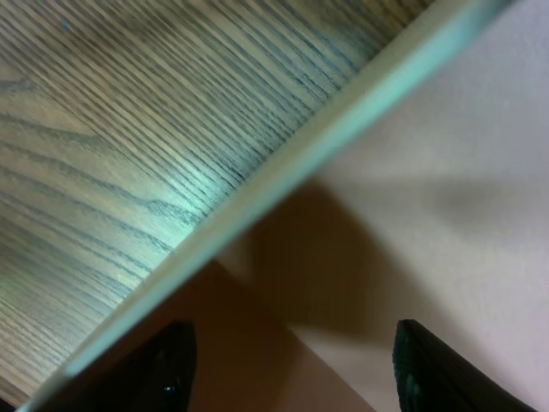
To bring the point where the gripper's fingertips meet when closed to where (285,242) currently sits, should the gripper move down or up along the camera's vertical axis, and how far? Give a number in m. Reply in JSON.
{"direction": "up", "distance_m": 0.021}

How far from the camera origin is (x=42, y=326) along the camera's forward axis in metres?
0.20

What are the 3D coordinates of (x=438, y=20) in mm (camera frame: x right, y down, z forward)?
(45, -51, 99)

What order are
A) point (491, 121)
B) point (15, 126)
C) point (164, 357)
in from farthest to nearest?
1. point (15, 126)
2. point (491, 121)
3. point (164, 357)

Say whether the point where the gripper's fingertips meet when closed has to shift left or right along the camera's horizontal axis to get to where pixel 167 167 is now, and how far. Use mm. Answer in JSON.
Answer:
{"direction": "left", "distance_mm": 43}

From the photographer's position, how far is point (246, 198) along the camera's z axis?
13.7 centimetres

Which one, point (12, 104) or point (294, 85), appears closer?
point (294, 85)

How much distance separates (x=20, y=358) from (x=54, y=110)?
15.8 centimetres

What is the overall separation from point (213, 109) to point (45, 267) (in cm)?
12.1

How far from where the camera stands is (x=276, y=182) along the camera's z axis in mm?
131

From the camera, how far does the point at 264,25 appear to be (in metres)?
0.11

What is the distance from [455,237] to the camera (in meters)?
0.12

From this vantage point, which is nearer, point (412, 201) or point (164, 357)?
point (164, 357)

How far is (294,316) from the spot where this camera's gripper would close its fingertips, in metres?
0.06

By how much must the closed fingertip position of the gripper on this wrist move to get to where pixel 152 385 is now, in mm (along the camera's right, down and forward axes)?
(-26, -1, -25)

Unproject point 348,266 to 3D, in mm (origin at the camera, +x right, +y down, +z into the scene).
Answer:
(28, 22, 137)

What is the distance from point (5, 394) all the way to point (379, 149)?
0.896ft

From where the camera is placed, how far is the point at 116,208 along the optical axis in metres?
0.16

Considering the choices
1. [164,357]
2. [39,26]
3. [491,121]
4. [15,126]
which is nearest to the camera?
[164,357]

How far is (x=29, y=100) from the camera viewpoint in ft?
0.47

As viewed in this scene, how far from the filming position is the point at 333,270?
0.456ft

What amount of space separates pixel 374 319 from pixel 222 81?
0.10 metres

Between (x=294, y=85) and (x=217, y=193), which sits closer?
(x=294, y=85)

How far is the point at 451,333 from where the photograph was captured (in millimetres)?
137

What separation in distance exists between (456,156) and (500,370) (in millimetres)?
88

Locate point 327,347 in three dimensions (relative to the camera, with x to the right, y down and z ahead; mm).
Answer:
(22, 59, 154)

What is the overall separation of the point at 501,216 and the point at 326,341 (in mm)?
83
